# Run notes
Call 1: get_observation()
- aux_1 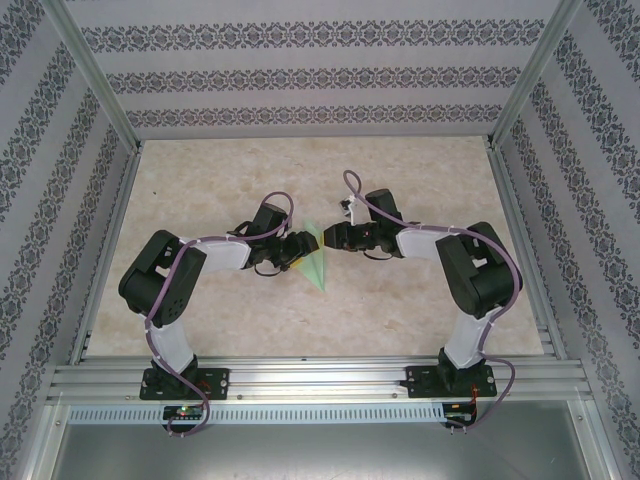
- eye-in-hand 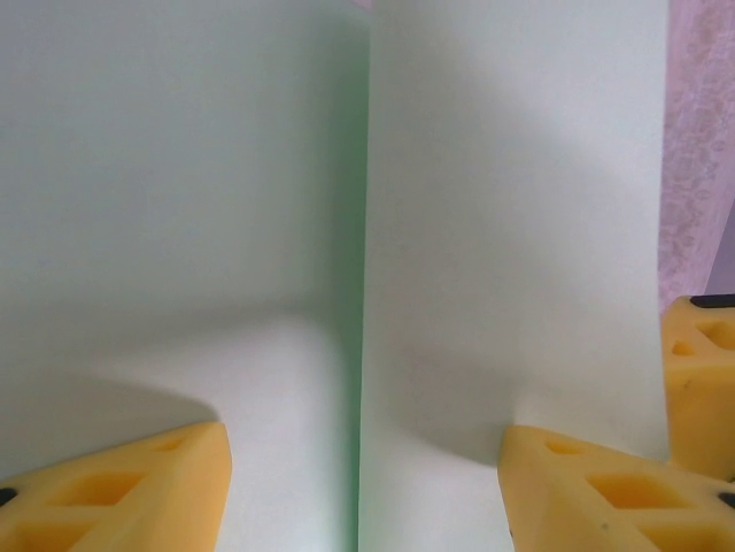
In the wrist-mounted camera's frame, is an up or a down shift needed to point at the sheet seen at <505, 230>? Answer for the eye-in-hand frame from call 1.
Up.
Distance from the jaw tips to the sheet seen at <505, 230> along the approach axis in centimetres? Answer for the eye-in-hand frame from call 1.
1.5 cm.
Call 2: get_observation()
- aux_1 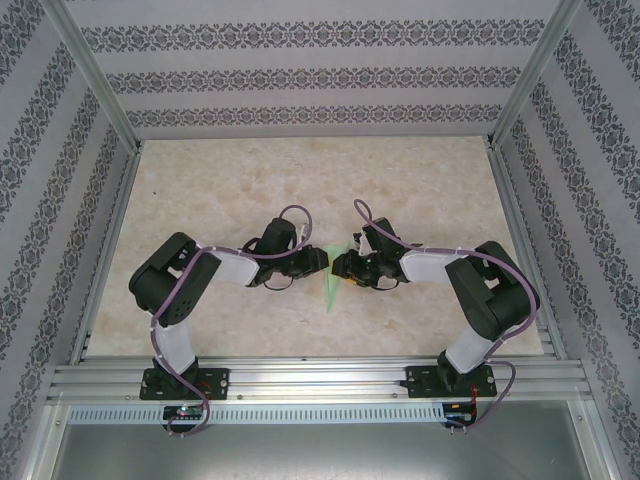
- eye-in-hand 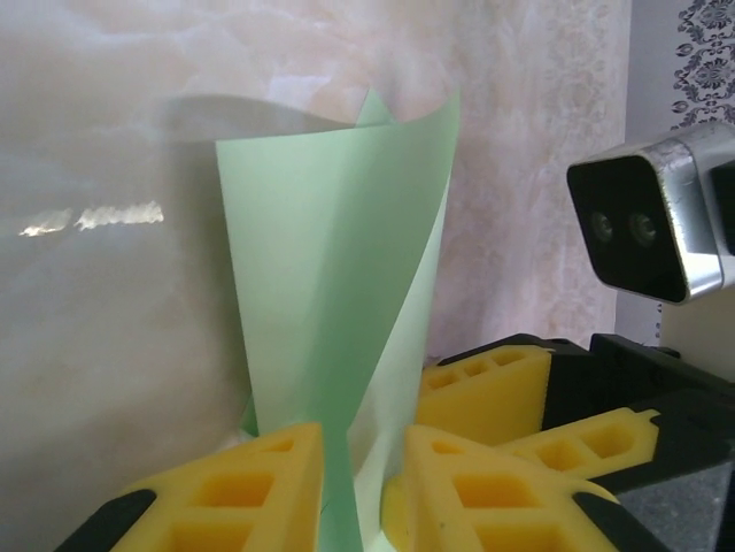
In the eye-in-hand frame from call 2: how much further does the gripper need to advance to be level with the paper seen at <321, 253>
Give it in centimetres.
2.4 cm.
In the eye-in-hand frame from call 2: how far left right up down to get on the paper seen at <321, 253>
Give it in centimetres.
Left 0.9 cm and up 3.3 cm.
